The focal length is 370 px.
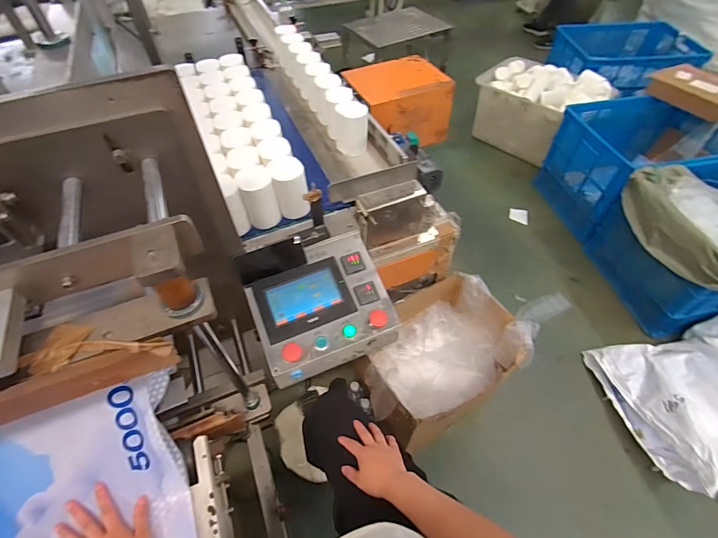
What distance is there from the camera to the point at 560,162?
6.801 ft

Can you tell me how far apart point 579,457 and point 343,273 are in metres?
1.29

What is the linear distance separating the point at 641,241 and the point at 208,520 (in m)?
1.79

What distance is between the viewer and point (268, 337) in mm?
803

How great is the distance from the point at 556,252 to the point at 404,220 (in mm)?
1450

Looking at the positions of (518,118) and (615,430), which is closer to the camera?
(615,430)

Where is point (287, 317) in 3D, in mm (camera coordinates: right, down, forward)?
(-161, 107, 817)

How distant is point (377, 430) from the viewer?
0.70m

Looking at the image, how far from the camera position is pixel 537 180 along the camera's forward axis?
2.29 meters

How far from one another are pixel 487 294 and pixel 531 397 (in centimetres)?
60.2

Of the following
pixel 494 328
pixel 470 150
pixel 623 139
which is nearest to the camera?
pixel 494 328

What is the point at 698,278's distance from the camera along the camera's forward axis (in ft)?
4.71

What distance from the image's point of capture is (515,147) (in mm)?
2468

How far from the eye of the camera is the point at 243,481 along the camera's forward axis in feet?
4.53

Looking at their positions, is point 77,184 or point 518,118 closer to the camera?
point 77,184

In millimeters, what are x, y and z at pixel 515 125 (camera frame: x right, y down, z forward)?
(1014, -930, 2391)

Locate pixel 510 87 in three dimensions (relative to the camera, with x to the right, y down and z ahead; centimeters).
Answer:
(95.0, -114.5, 231.9)

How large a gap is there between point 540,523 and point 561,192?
162.6 cm

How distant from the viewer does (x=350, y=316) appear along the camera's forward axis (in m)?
0.84

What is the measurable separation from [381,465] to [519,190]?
228.0cm

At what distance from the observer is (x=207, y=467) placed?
62.6cm

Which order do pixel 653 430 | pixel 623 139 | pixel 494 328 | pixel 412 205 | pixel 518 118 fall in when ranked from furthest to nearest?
pixel 518 118, pixel 623 139, pixel 653 430, pixel 494 328, pixel 412 205

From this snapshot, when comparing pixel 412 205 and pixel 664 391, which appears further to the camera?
pixel 664 391
